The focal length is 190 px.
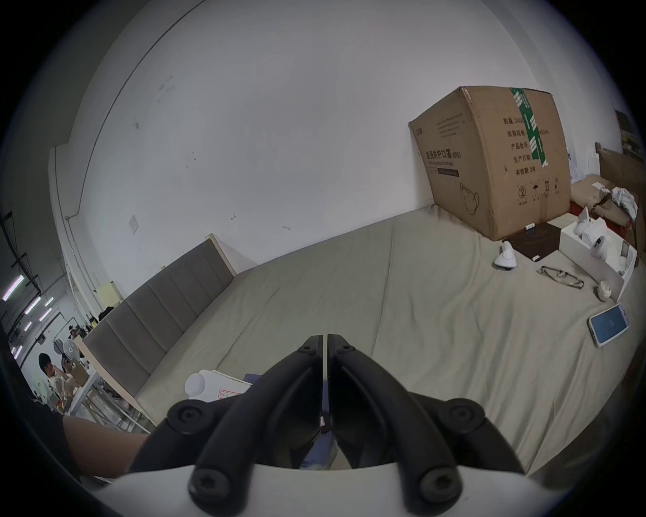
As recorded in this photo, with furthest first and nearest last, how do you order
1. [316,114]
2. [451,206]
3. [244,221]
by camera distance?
1. [244,221]
2. [316,114]
3. [451,206]

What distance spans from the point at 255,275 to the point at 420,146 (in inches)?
48.55

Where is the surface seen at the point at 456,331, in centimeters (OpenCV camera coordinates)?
(26.6, 14.6, 30.2)

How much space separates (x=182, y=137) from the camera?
38.97 inches

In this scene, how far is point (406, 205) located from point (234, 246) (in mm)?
1218

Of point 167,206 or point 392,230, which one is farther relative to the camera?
point 167,206

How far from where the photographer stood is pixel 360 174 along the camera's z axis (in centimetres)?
100.5

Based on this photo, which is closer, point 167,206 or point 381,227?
point 381,227

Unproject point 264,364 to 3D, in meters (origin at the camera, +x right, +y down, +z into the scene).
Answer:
(-0.154, 0.282, 0.445)

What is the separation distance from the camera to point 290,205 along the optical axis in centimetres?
114.2

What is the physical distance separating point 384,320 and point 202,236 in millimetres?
1483

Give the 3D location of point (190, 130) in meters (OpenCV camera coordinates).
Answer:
(-0.970, -0.938, 0.964)

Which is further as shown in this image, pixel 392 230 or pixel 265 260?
pixel 265 260

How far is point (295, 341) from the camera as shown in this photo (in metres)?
0.484

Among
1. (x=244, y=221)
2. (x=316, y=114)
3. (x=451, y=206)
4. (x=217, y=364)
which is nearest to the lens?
(x=217, y=364)

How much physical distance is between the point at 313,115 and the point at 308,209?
569mm

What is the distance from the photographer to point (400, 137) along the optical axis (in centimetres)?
87.1

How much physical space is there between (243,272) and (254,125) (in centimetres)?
103.3

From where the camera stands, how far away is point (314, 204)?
1121mm

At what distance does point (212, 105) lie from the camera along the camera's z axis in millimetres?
877

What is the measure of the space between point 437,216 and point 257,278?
3.400 feet

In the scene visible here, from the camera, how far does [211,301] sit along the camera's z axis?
3.646ft

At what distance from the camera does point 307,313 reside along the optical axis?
58.2 cm
